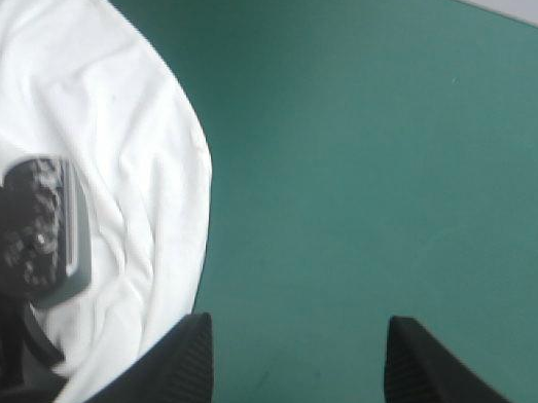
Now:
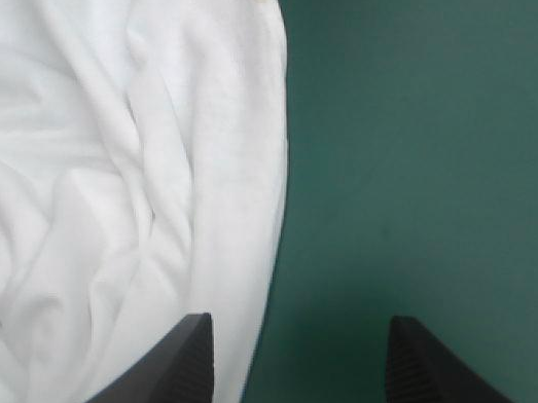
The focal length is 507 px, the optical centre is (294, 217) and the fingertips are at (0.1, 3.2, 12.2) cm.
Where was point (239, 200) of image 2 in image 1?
[181, 251]
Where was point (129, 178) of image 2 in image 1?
[113, 241]
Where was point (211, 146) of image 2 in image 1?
[166, 222]
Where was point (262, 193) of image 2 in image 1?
[194, 248]
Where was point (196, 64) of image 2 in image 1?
[159, 178]
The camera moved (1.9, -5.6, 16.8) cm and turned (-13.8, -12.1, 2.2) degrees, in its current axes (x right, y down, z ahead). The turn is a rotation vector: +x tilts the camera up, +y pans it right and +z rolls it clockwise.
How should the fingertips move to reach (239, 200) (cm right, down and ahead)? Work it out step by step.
Same point in image 1: (181, 251)
Lens distortion: small
Without the rotation = (181, 251) rotated by (13.8, 12.1, -2.2) degrees = (289, 130)
Parallax in y = 130 − 200 = -70 px
Pixels from centre = 130 − 217 = -87 px
Depth = (focal length × move down − pixels from centre × move ahead) / parallax = (507 × (-5.6) − (-87) × 16.8) / (-70) = (-2839.2 − (-1461.6)) / (-70) = -1377.6 / (-70) = 19.7 cm
Right of the camera = (x − centre x) × depth / focal length = (239 − 294) × 19.7 / 507 = -2.1 cm
Down from the camera = (y − centre y) × depth / focal length = (200 − 217) × 19.7 / 507 = -0.7 cm
Offset = (right, down, depth) − fingertips = (-2.1, -0.7, 19.7) − (0.1, 3.2, 12.2) = (-2.2, -3.9, 7.5) cm
Is that point where the fingertips would close? no
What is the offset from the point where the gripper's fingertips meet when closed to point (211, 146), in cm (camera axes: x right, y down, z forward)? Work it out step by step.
Same point in image 1: (166, 222)
Lens distortion: small
Without the rotation = (166, 222) rotated by (13.8, 12.1, -2.2) degrees = (272, 102)
Parallax in x = 272 − 211 = 61 px
Pixels from centre = 272 − 294 = -22 px
Depth = (focal length × move right − pixels from centre × move ahead) / parallax = (507 × 1.9 − (-22) × 16.8) / 61 = (963.3 − (-369.6)) / 61 = 1332.9 / 61 = 21.9 cm
Right of the camera = (x − centre x) × depth / focal length = (211 − 294) × 21.9 / 507 = -3.6 cm
Down from the camera = (y − centre y) × depth / focal length = (146 − 217) × 21.9 / 507 = -3.1 cm
Offset = (right, down, depth) − fingertips = (-3.6, -3.1, 21.9) − (0.1, 3.2, 12.2) = (-3.7, -6.3, 9.7) cm
Is that point where the fingertips would close? no
